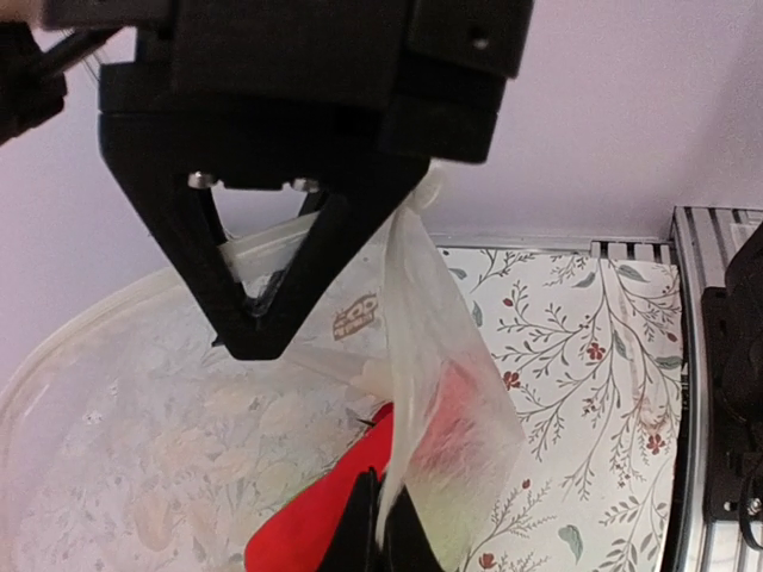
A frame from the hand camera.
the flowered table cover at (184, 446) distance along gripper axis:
203 mm.
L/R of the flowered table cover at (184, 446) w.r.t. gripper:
Left.
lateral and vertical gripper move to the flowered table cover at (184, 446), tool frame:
Left 210 mm, then down 237 mm.
